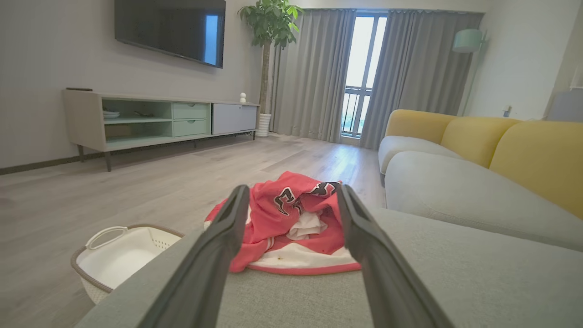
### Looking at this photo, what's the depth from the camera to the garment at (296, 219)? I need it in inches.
roughly 13.1 inches

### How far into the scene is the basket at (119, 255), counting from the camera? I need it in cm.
roughly 66.8 centimeters

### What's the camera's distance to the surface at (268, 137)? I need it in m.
roughly 3.449 meters

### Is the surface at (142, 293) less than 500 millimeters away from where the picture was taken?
yep

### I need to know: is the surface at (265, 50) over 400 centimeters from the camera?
nope

